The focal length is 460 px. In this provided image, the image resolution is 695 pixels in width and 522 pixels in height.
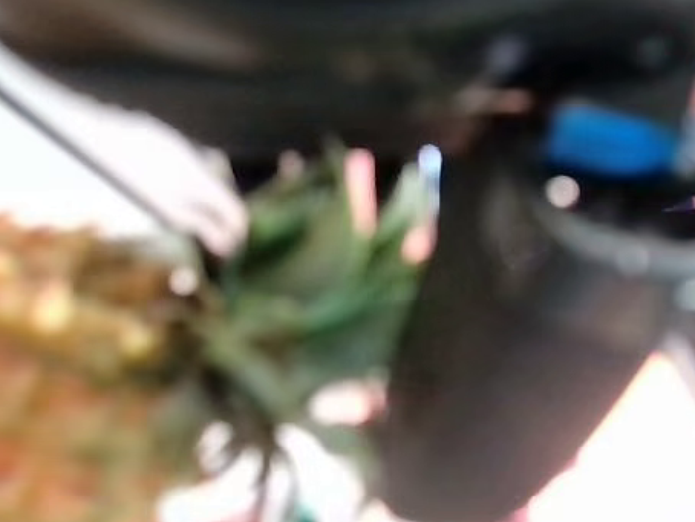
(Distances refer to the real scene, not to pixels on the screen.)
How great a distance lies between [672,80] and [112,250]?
0.246ft

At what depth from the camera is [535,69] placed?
55 mm

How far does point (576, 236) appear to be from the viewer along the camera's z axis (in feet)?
0.146

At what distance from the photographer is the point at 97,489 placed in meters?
0.054

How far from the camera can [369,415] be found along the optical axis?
5.9 cm

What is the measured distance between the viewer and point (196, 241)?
0.205 feet

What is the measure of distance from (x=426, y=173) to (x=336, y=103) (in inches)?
0.59

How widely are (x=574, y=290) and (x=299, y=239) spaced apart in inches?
1.32

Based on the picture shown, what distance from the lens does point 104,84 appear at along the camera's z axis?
0.194 feet

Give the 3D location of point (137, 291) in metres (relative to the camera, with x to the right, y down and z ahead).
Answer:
(-0.028, 0.004, 0.062)

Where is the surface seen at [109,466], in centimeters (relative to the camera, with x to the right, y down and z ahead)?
(-2.8, 2.4, 5.4)

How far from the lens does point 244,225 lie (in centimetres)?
6.1

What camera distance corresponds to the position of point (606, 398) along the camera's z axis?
2.34 inches

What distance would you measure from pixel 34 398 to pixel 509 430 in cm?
5.7

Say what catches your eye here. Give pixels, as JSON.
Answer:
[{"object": "pineapple", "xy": [8, 415]}]
